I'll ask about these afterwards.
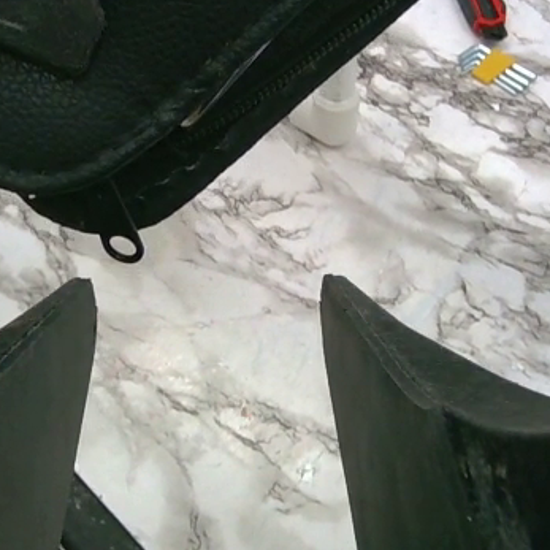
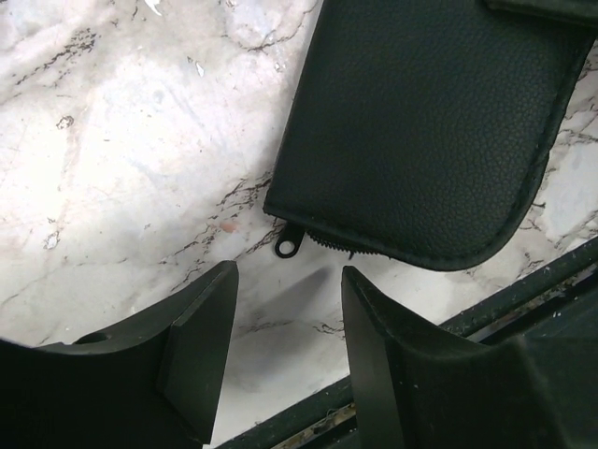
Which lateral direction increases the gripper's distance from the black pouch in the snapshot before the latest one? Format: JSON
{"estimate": "right"}
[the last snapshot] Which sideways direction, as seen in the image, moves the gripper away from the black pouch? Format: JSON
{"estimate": "left"}
